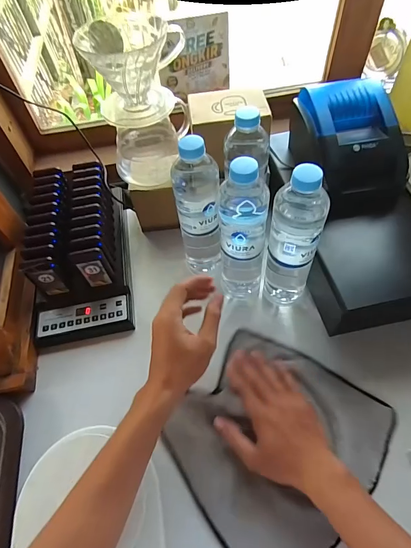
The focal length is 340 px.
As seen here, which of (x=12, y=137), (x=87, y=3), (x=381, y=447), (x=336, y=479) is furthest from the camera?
(x=87, y=3)

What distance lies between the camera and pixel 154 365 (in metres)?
0.366

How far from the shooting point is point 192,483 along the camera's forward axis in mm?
393

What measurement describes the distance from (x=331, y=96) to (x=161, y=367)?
436mm

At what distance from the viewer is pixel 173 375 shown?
1.133ft

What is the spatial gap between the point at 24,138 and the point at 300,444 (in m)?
0.702

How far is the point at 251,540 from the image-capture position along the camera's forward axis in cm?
36.4

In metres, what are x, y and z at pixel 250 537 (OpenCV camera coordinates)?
(0.049, 0.288, 0.366)

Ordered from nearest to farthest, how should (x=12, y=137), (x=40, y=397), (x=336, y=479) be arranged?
(x=336, y=479) → (x=40, y=397) → (x=12, y=137)

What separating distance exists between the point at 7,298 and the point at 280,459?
42.7cm

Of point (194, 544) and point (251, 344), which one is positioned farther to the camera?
point (251, 344)

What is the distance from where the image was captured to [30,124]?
2.135 ft

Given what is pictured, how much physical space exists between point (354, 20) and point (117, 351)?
683 mm

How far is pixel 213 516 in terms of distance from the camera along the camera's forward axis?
378 millimetres

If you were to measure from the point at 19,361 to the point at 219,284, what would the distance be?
312mm

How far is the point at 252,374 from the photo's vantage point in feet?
1.450

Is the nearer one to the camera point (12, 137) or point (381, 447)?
point (381, 447)

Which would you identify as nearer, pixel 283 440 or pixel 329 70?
pixel 283 440

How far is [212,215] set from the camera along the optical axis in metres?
0.450

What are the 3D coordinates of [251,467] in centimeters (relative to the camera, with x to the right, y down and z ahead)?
(5.3, 22.6, 39.2)

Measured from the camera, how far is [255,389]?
0.426m

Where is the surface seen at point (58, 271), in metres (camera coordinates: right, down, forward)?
(-0.223, -0.004, 0.508)

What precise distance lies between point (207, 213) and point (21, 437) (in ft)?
1.226
